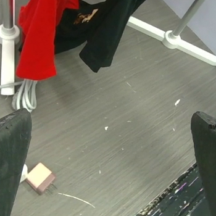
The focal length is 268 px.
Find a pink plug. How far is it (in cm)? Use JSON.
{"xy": [40, 177], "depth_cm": 51.2}
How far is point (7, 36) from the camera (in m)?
0.67
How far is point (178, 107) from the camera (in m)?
0.75
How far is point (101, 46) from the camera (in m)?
0.47
